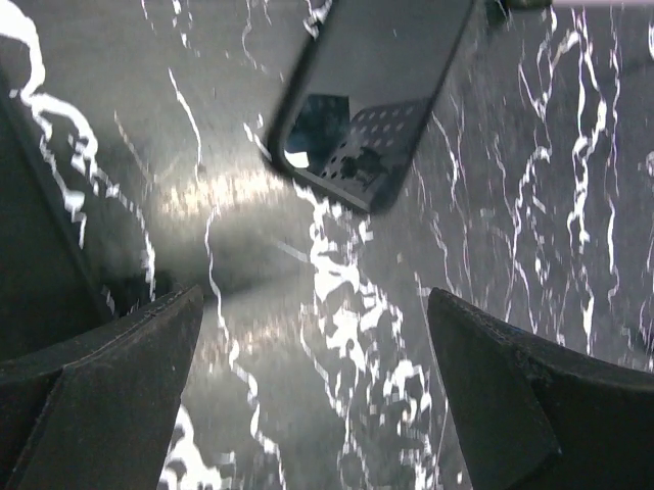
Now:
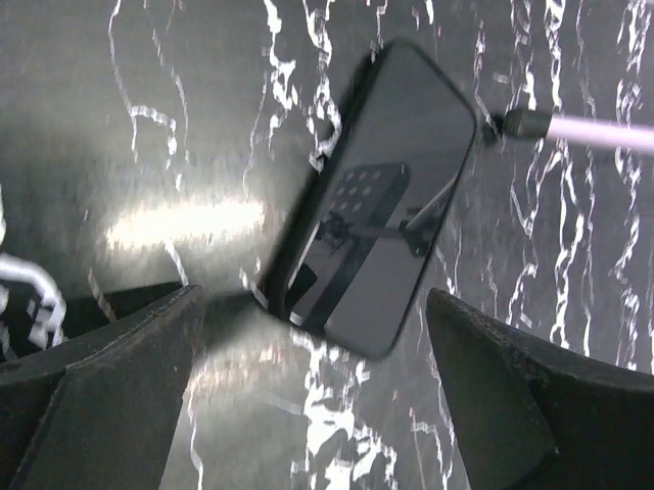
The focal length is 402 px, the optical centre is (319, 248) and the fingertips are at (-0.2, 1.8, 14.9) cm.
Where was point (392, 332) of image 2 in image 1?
[392, 192]
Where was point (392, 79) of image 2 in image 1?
out of view
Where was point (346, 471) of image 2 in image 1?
[353, 321]
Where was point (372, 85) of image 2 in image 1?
out of view
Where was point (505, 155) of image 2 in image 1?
[512, 32]
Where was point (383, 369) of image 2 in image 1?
[386, 231]
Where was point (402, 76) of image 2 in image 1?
out of view
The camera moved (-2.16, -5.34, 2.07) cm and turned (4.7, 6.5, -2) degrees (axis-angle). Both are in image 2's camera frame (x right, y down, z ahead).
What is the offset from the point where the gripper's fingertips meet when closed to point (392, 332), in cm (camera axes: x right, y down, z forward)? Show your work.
Match in image 1: (392, 192)
Lens distortion: small
Corrected for the turn = (392, 192) rotated by (-4.7, -6.5, 2) degrees = (347, 228)
Shift in y = 228 − 332 = -104 px
Pixels from centre = 228 − 248 = -20 px
Depth = (focal length × move down − pixels from centre × move ahead) ÷ shift = (402 × (-5.34) − (-20) × 2.07) ÷ (-104) = (-2146.68 − (-41.4)) ÷ (-104) = -2105.28 ÷ (-104) = 20.2 cm
Right of the camera = (x − centre x) × depth ÷ focal length = (392 − 319) × 20.2 ÷ 402 = 3.7 cm
Down from the camera = (y − centre y) × depth ÷ focal length = (332 − 248) × 20.2 ÷ 402 = 4.2 cm
From the fingertips = (right, down, depth) − fingertips = (3.7, 4.2, 20.2) − (-0.2, 1.8, 14.9) = (3.9, 2.4, 5.3) cm
Is that point where the fingertips would close? no
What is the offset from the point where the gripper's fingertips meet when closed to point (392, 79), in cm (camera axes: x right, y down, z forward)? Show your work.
Match in image 1: out of view, so can't triangulate
Depth ≈ 19.0 cm
Right of the camera = (x − centre x) × depth ÷ focal length = (392 − 319) × 19.0 ÷ 402 = 3.5 cm
Down from the camera = (y − centre y) × depth ÷ focal length = (79 − 248) × 19.0 ÷ 402 = -8.0 cm
From the fingertips = (right, down, depth) − fingertips = (3.5, -8.0, 19.0) − (-0.2, 1.8, 14.9) = (3.7, -9.8, 4.1) cm
Is that point where the fingertips would close? no
